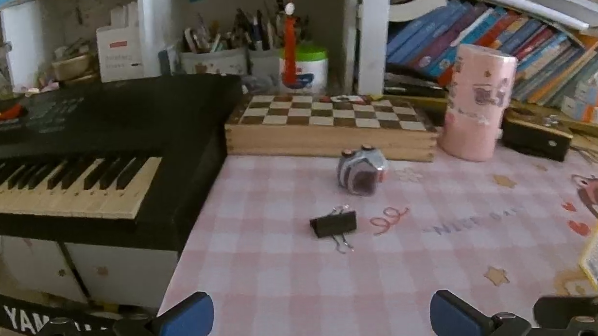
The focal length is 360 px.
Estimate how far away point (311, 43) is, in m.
0.72
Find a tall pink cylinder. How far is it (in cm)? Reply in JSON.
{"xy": [480, 101], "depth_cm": 45.2}
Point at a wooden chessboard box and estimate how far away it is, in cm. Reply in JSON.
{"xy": [329, 130], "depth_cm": 46.4}
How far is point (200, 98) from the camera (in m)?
0.52
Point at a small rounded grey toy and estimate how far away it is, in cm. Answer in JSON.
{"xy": [362, 173], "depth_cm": 39.5}
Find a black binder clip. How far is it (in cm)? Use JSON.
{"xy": [334, 224], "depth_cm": 34.8}
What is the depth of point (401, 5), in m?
0.53
